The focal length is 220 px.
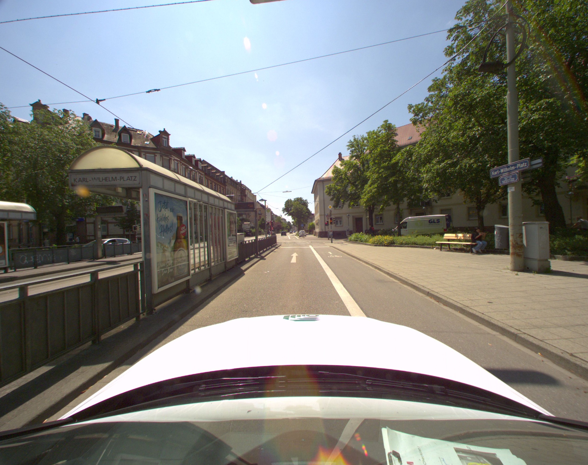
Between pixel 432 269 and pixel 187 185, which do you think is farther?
pixel 432 269

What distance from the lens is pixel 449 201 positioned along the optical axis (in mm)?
29172

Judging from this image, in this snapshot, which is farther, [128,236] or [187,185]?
[128,236]

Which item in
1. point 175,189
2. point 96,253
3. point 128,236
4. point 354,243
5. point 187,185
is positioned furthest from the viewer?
point 128,236

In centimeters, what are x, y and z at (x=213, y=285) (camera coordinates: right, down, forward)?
(-237, 149, 618)

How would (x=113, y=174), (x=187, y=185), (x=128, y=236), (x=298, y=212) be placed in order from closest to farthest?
(x=113, y=174) → (x=187, y=185) → (x=128, y=236) → (x=298, y=212)

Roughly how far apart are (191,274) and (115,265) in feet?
33.0

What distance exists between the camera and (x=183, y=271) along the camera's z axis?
4863mm

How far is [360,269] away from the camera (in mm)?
8410

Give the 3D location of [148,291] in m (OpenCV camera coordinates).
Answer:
(-2.60, 1.04, 3.83)

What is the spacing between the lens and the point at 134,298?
138 inches

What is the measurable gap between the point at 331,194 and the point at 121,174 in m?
36.9

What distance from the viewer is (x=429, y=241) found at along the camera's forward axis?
12.8 meters

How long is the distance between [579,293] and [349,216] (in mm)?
34051

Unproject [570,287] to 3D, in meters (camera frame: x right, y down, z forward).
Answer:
(5.69, 1.17, 4.60)

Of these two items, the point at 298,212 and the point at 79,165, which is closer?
the point at 79,165

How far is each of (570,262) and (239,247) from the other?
11325mm

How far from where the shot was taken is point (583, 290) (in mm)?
4427

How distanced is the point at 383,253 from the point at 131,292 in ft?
36.8

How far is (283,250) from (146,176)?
14531 millimetres

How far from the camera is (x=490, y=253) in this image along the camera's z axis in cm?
914

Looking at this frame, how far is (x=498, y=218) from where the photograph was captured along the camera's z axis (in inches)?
998

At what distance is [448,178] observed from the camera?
10777mm
